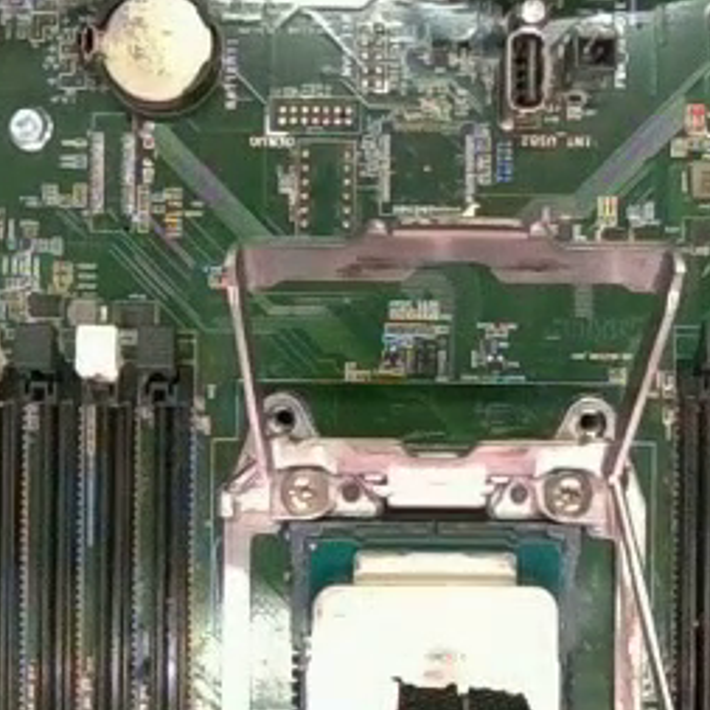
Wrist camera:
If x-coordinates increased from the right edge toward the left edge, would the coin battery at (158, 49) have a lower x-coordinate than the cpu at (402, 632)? No.
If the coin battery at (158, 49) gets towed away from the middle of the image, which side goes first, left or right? Left.
